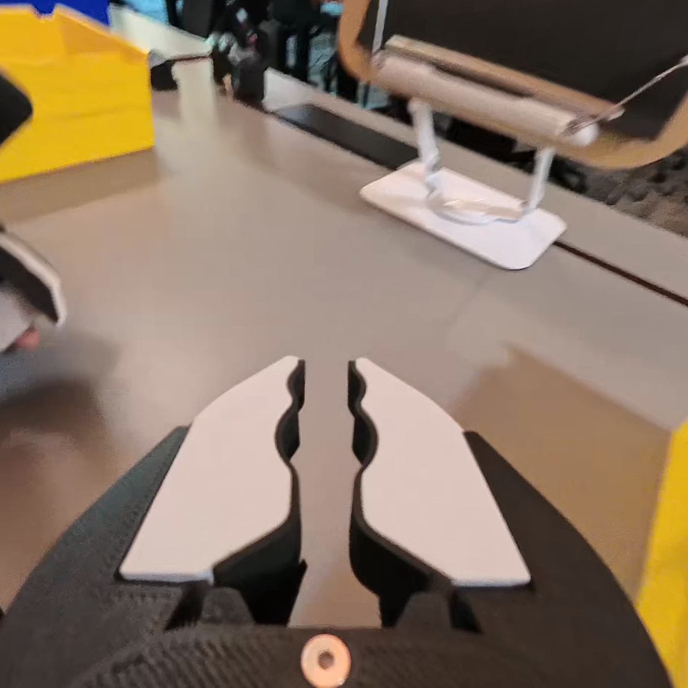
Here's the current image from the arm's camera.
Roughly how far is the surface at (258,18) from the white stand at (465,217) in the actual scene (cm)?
About 232.3 cm.
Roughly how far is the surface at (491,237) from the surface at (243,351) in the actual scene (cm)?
About 33.3 cm.
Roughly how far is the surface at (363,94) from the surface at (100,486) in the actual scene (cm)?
About 312.2 cm.
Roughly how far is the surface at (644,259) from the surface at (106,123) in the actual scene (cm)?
About 65.6 cm.
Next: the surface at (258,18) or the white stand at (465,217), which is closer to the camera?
The white stand at (465,217).
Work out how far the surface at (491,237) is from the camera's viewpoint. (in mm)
About 492 mm.
